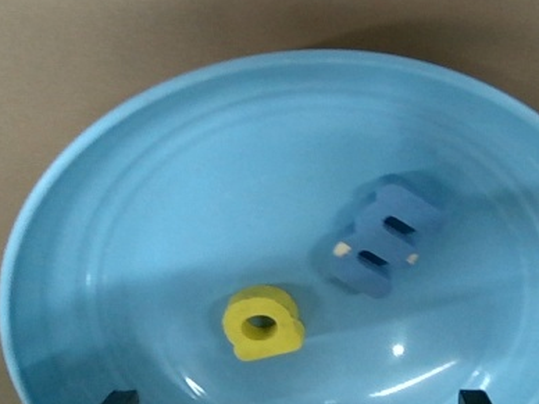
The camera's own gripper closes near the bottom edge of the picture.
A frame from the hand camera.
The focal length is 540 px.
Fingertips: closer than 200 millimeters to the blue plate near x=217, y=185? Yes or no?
Yes
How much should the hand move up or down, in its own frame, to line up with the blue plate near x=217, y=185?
Up by 66 millimeters
